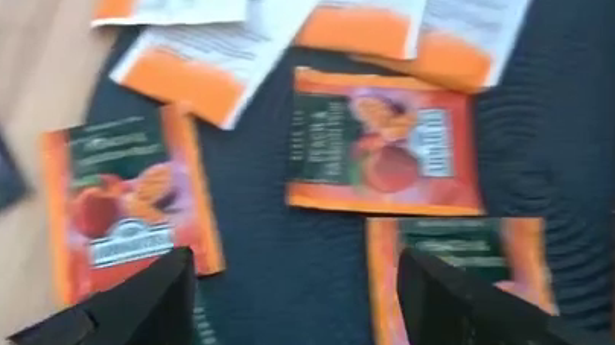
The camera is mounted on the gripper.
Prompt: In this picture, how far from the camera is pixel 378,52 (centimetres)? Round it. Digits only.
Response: 23

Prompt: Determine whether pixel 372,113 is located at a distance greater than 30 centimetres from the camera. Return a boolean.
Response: false

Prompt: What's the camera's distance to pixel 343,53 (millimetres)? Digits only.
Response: 235

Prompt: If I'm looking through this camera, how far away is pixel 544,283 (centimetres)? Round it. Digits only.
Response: 20

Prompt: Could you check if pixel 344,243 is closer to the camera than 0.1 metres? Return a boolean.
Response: false

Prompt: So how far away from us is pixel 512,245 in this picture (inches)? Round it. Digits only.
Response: 8

